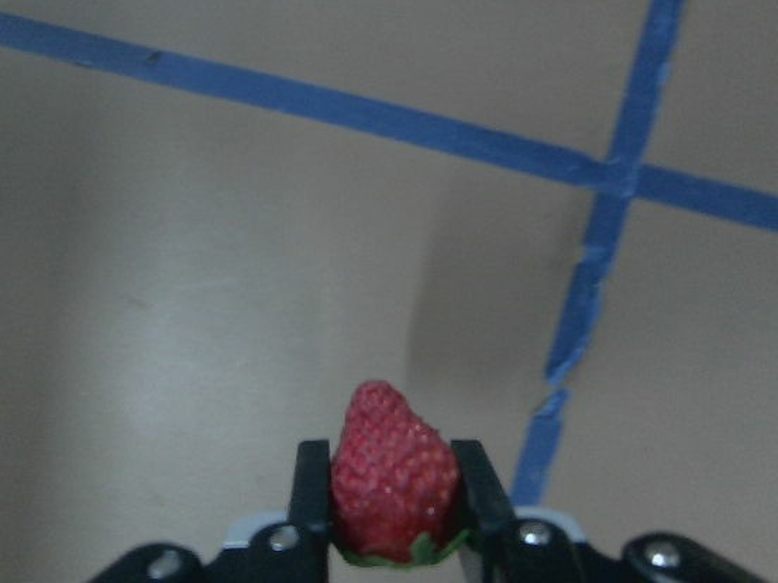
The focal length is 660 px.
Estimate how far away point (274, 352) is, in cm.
19.9
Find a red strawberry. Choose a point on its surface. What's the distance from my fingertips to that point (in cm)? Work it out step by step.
Where the fingertips would meet: at (390, 482), depth ≈ 16.0 cm
Red strawberry: at (396, 473), depth ≈ 13.0 cm
Forward = object depth - fingertip depth = 13.0 - 16.0 = -3.0 cm
Right of the fingertips ≈ -0.1 cm
Down from the fingertips ≈ -1.3 cm
Total distance = √(forward² + right² + down²) = √((-3.0)² + (-0.1)² + (-1.3)²) = 3.3 cm
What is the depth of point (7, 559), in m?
0.218
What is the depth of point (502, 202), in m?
0.187
